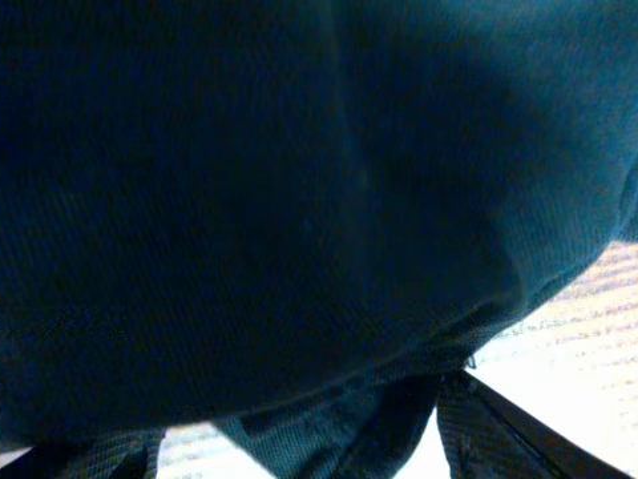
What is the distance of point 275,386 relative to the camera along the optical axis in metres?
0.07

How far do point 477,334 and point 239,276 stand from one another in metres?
0.05

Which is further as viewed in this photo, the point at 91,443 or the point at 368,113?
the point at 368,113

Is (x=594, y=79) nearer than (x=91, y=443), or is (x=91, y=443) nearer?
(x=91, y=443)

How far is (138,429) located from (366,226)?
0.06m

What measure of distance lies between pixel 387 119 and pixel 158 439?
8.4cm

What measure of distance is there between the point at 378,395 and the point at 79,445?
59mm

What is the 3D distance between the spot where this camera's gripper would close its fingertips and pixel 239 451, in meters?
0.02

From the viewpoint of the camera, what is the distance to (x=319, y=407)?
0.09 metres

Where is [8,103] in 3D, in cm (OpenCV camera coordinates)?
(-5.7, -2.5, 7.7)

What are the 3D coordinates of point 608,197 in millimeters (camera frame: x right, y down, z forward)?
(61, -9, 93)

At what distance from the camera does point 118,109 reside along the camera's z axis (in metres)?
0.08

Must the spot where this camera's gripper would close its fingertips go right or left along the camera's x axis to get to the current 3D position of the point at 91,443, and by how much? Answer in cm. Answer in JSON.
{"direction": "left", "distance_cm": 2.9}

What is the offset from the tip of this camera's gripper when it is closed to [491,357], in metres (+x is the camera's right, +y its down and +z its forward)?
(0.045, -0.006, 0.007)

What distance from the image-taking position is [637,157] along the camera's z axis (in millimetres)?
94

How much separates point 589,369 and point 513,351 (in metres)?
0.02

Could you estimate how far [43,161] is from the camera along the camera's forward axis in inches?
3.08

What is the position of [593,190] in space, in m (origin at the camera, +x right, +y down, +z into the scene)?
(0.057, -0.010, 0.092)

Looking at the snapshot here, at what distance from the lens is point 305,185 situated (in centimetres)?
8.5

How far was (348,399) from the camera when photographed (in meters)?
0.09

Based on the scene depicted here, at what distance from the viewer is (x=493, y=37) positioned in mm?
85

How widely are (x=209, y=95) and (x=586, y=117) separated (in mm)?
76

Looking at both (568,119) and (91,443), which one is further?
(568,119)

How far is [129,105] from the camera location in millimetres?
78
